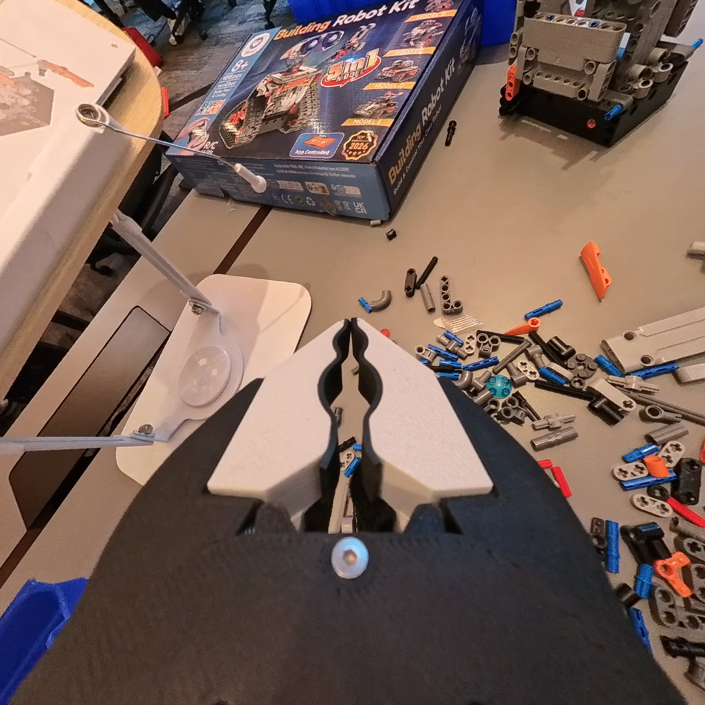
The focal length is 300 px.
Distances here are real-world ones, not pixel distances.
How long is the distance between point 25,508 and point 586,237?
604 mm

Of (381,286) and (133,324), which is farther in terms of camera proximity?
(133,324)

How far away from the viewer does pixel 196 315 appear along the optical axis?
1.082ft

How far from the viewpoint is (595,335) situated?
19.3 cm

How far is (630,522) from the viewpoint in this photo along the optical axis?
15.8cm

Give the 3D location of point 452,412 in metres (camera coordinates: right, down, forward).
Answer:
(0.028, 0.017, 0.083)

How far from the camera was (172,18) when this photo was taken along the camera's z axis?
106.44 inches

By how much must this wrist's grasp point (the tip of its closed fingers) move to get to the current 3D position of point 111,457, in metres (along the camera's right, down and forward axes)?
(-0.252, 0.125, 0.157)

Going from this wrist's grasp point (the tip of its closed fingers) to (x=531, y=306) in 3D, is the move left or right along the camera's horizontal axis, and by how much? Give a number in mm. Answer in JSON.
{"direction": "right", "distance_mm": 129}

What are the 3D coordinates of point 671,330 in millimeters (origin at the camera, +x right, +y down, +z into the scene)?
(187, -13, 173)

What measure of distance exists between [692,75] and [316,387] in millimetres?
380

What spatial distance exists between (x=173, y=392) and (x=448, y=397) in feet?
0.984

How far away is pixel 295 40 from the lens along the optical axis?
1.171ft

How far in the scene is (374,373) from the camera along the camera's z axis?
98mm

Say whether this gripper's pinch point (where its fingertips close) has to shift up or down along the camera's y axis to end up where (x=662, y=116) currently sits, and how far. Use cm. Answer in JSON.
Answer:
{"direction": "up", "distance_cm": 16.5}

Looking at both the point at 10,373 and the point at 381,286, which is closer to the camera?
the point at 10,373

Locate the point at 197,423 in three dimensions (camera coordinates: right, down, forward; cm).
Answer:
(-14.7, 6.7, 28.0)

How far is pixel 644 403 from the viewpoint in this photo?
172mm

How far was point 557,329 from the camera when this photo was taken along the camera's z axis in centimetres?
20.2

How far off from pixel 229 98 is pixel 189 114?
8.561 feet

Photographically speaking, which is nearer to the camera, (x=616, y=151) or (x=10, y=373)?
(x=10, y=373)

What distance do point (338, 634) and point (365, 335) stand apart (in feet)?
0.293

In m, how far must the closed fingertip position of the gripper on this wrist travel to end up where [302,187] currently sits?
0.218

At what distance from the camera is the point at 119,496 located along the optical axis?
28.7 centimetres

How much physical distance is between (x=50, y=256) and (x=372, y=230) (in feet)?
0.765

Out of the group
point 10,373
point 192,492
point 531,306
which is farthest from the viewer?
point 531,306

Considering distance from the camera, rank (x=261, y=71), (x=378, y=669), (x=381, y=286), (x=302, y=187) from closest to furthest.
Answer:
(x=378, y=669) < (x=381, y=286) < (x=302, y=187) < (x=261, y=71)
